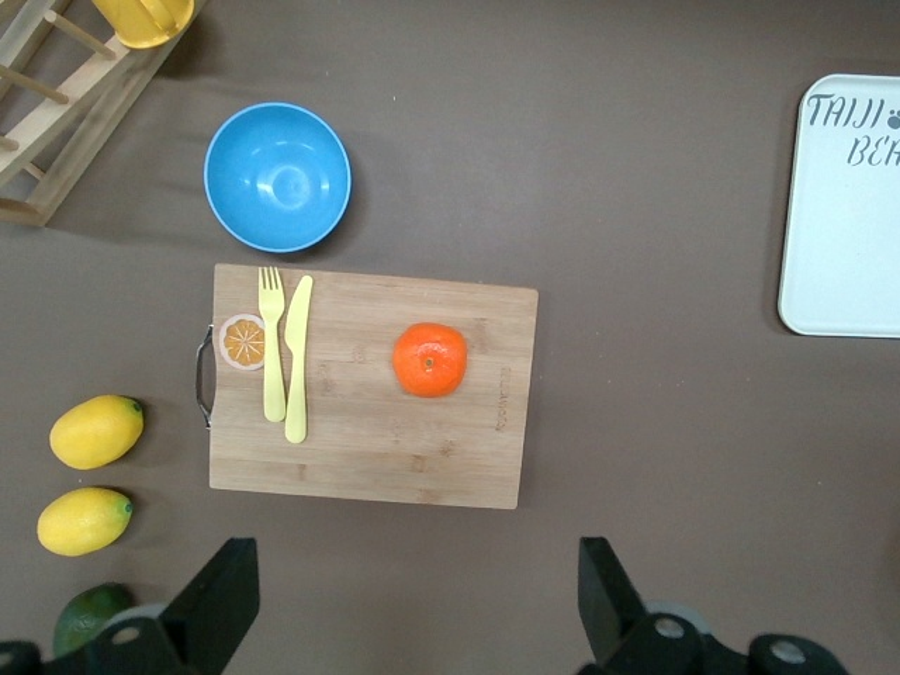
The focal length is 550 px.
Which half of the photo could be discarded by mistake without losing the blue bowl at (276, 169), left or right?
Answer:
right
Would a sleeve tailored to the orange at (429, 352) be too loose on the blue bowl at (276, 169)?
Answer:
no
In a smallest-to-largest lineup, would putting the orange at (429, 352) before the blue bowl at (276, 169) be a mistake?
Answer:
no
